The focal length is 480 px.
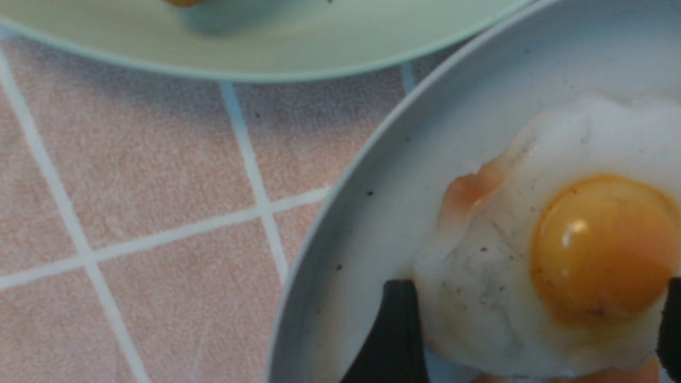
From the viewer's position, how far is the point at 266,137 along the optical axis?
0.110 metres

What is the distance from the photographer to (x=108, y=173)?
10.4 centimetres

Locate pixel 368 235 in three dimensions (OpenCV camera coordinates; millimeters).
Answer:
(4, 9, 118)

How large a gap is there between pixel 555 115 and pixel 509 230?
29 millimetres

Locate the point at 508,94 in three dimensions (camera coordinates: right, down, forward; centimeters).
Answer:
(3.6, -2.4, 11.1)

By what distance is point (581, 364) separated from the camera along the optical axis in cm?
12.0

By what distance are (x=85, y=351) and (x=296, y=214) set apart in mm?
59

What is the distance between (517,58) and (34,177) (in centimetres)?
10.6

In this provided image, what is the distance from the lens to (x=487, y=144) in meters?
0.115

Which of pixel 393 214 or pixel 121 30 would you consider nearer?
pixel 121 30

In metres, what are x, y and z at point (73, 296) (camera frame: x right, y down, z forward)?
(-0.063, 0.022, 0.110)

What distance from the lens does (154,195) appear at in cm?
10.8

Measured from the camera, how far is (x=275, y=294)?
122 millimetres

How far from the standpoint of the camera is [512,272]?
115mm

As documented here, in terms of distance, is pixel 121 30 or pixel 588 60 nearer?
pixel 121 30

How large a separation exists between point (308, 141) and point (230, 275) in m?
0.038

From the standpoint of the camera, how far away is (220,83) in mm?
105

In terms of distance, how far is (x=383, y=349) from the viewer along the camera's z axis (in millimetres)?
88

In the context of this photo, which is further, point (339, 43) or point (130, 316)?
point (130, 316)

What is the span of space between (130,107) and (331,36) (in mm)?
45

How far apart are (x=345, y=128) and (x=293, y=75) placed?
0.029 meters
